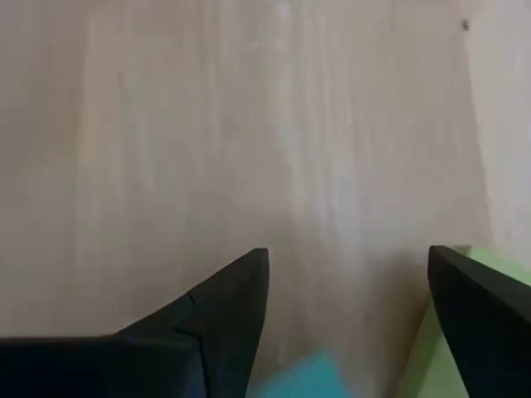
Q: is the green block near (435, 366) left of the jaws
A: No.
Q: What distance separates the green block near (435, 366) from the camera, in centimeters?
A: The distance from the camera to the green block near (435, 366) is 10.9 cm.
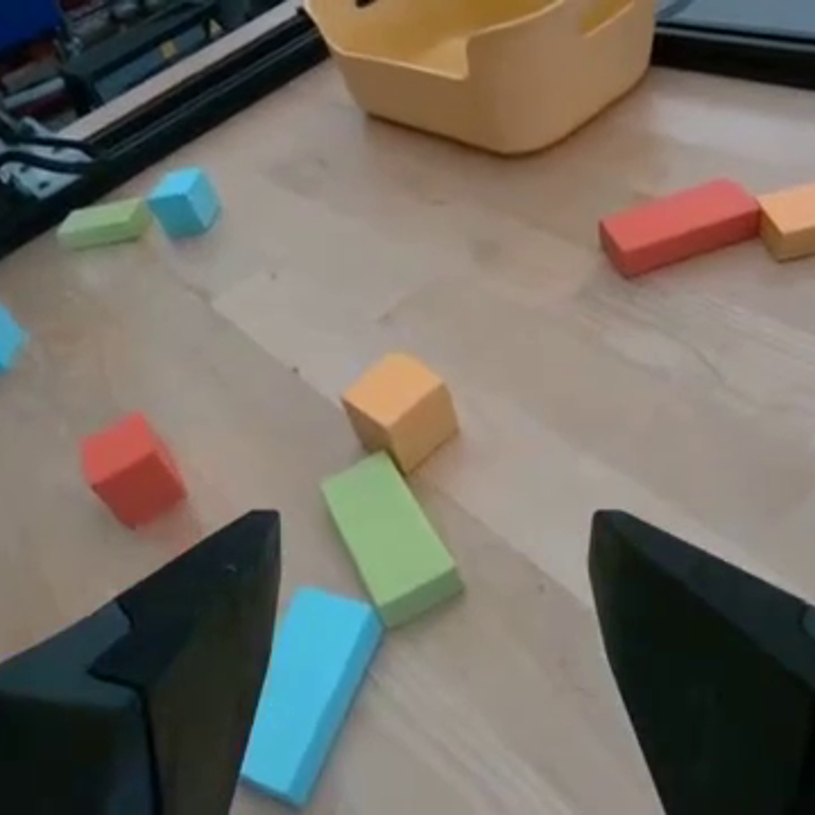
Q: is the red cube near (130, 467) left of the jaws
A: Yes.
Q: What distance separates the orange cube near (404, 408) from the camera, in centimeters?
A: The distance from the camera to the orange cube near (404, 408) is 27.2 cm.
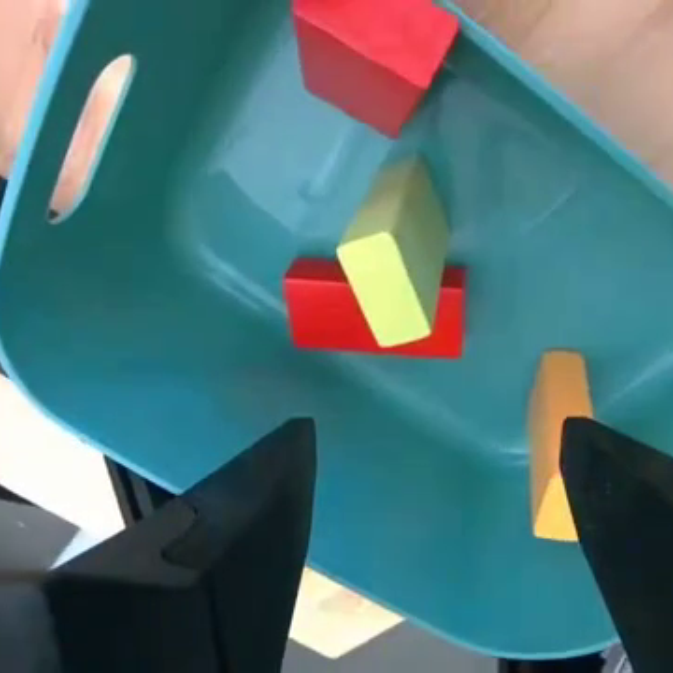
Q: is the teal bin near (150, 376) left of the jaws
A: Yes.
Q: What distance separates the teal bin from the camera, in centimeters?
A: The distance from the camera to the teal bin is 19.1 cm.
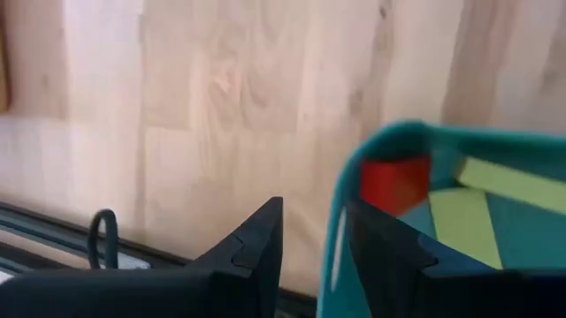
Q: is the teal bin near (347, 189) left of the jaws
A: No.
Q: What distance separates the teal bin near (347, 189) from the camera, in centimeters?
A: The distance from the camera to the teal bin near (347, 189) is 13.5 cm.
